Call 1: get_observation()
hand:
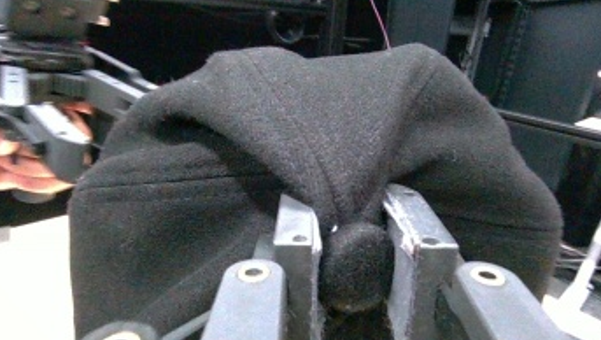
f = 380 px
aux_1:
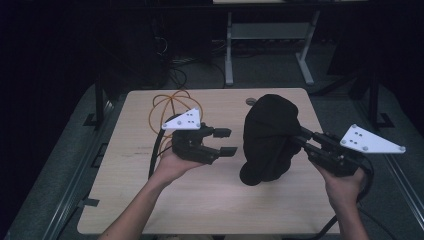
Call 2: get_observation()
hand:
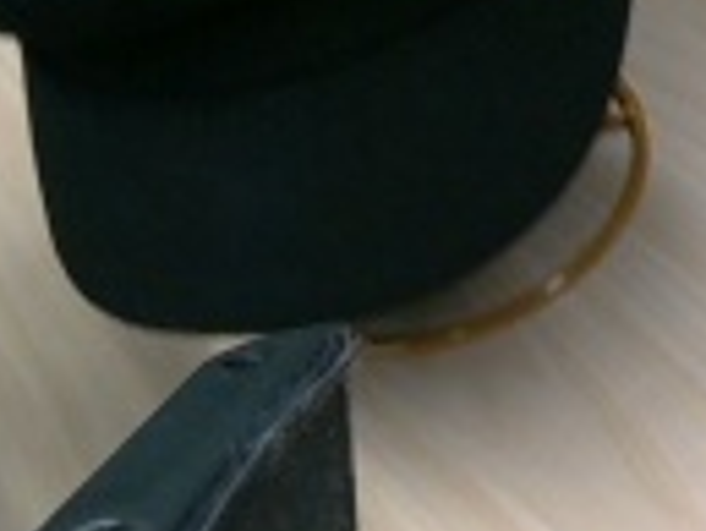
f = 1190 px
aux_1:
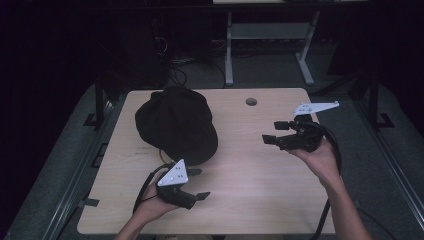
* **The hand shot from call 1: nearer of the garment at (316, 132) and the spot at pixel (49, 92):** the garment at (316, 132)
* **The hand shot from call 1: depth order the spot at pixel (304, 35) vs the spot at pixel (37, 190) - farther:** the spot at pixel (304, 35)
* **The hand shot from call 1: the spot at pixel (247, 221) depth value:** 109 millimeters
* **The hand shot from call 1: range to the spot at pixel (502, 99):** 1640 millimeters
